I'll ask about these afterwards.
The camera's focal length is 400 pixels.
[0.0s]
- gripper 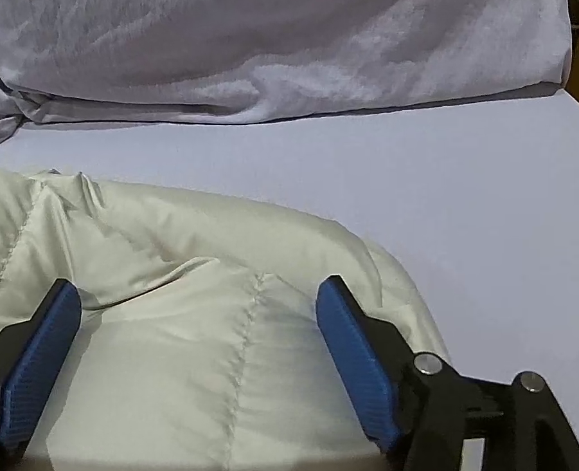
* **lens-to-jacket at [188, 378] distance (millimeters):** 90
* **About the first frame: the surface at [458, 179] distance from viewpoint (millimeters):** 247
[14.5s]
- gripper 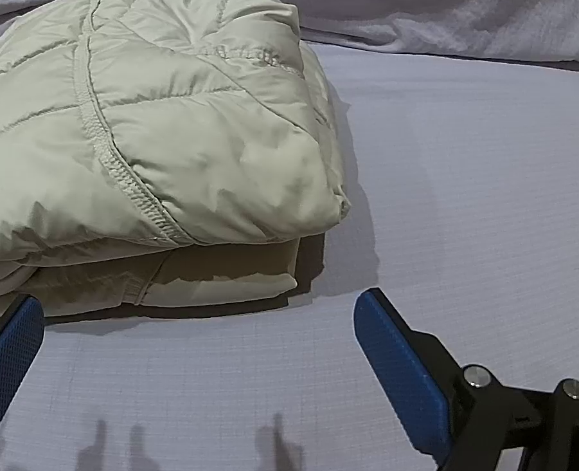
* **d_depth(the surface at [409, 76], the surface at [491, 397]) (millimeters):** 325
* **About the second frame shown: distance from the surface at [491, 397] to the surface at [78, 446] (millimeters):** 241
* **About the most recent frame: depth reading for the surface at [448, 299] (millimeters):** 264
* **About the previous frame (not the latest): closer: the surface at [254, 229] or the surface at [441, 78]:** surface at [254, 229]
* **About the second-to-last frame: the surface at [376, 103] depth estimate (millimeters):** 284
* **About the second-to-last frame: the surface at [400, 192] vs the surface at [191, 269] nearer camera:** surface at [191, 269]
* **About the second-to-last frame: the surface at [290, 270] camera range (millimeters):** 130
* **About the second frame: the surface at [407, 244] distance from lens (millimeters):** 289
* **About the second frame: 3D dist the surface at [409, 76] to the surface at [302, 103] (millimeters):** 224
